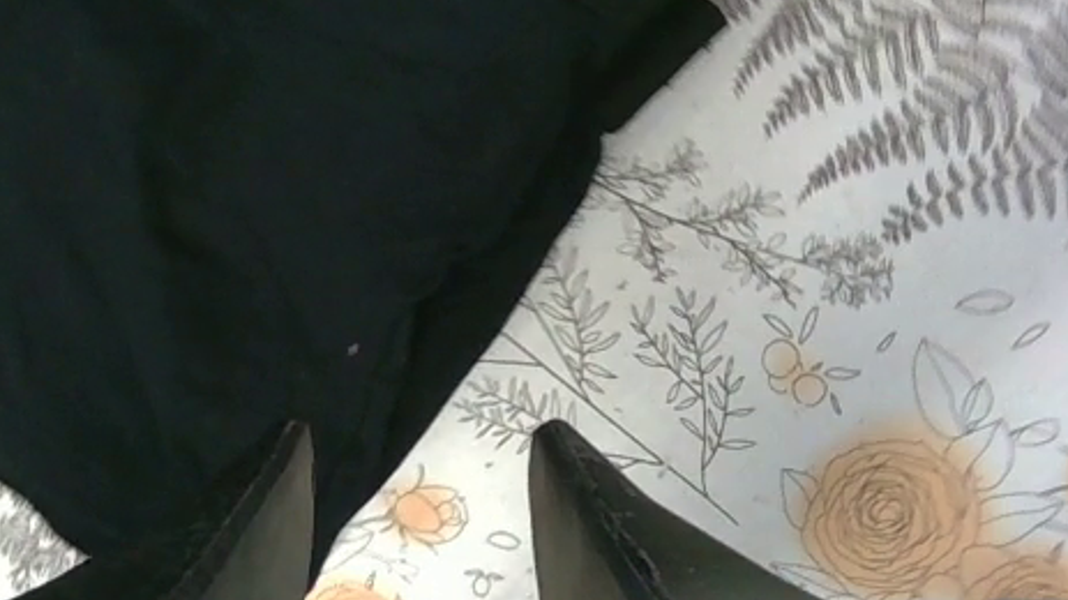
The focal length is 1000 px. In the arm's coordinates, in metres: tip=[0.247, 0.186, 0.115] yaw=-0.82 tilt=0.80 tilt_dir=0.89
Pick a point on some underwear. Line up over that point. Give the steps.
Underwear: at (146, 201)
Spot straight below the gripper: (485, 355)
Gap right in the image ≈ -0.085 m
Gap up in the image ≈ 0.040 m
Image right, in the arm's axes = (cos(yaw), sin(yaw)) = (cos(-0.82), sin(-0.82)) = (0.682, -0.731)
Image up, in the arm's axes = (-sin(yaw), cos(yaw)) = (0.731, 0.682)
Move = gap right · image right + gap up · image up = -0.085 · (0.682, -0.731) + 0.040 · (0.731, 0.682) = (-0.029, 0.089) m
New position = tip + move = (0.247, 0.186) + (-0.029, 0.089) = (0.218, 0.275) m
Distance to move = √((-0.029)² + 0.089²) = 0.094 m
Already lined up (within 0.02 m)? 0.094 ≥ 0.02, so no
